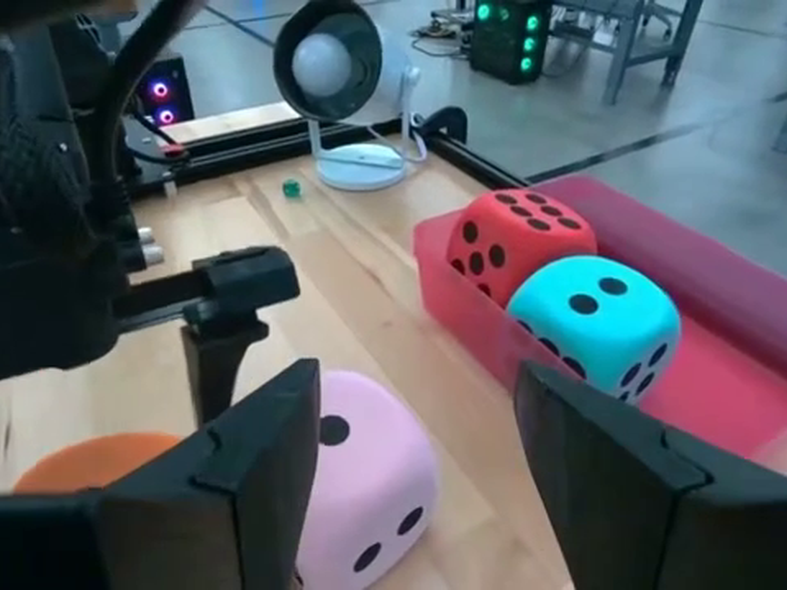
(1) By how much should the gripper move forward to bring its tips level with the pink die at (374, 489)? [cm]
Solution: ~8.5 cm.
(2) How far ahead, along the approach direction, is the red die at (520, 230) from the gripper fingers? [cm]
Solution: ~23.8 cm.
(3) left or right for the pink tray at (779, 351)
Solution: Right.
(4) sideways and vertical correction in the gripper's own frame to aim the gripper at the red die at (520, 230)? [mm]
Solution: Right: 82 mm, then down: 28 mm.
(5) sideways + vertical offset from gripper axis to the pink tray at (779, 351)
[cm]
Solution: Right: 27.1 cm, then down: 11.3 cm.
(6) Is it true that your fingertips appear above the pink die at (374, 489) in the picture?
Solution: Yes.
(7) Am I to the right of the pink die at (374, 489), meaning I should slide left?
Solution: Yes.
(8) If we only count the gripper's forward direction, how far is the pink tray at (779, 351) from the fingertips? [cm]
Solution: ~23.4 cm.
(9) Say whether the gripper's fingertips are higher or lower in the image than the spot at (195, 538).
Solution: Higher.
